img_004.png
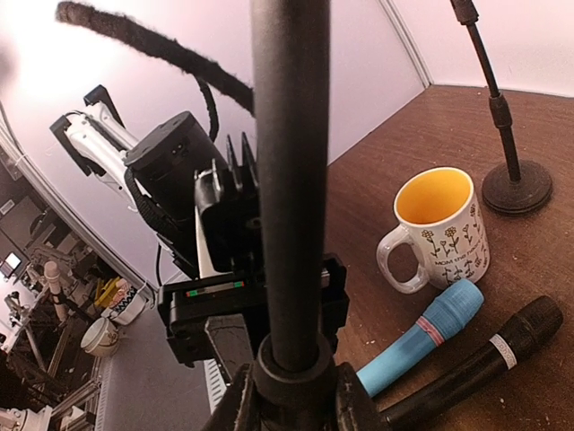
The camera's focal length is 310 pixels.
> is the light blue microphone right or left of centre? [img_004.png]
right
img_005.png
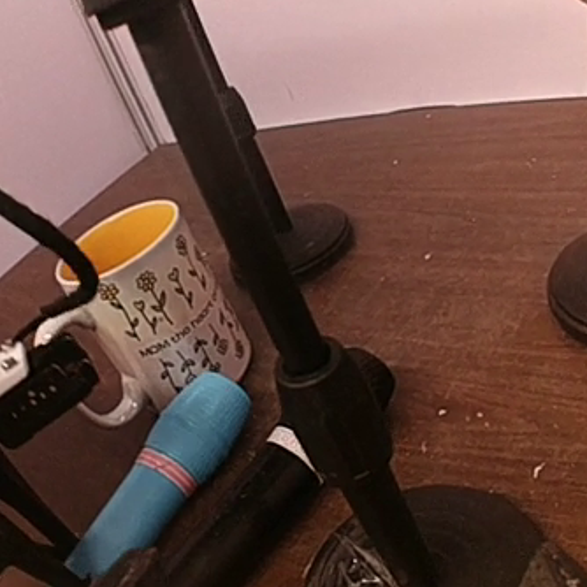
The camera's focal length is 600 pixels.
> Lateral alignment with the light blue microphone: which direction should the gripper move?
left
